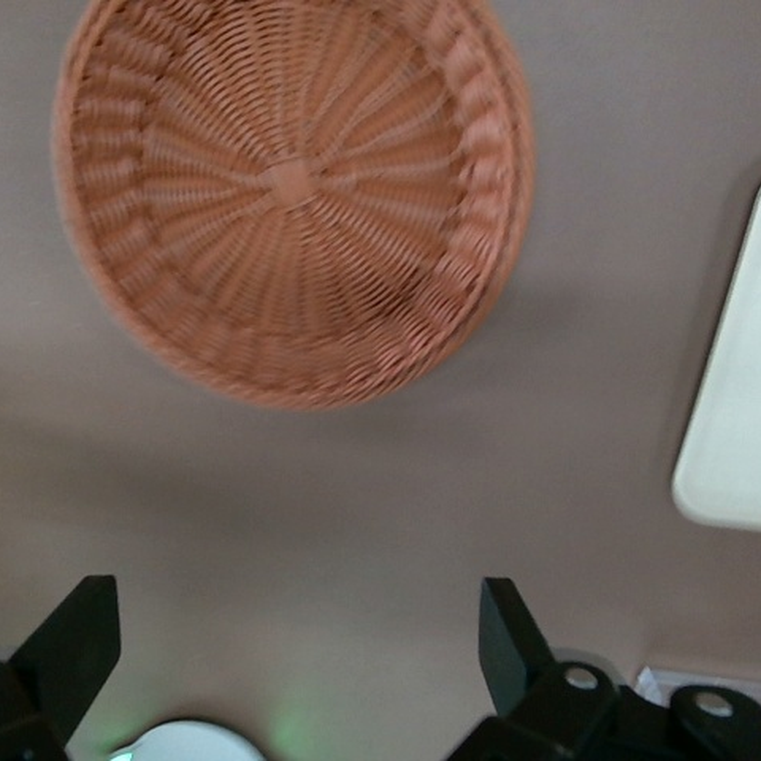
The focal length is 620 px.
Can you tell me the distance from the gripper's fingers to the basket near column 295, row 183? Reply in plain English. The gap between the jaw tips and the basket near column 295, row 183 is about 31.4 centimetres.
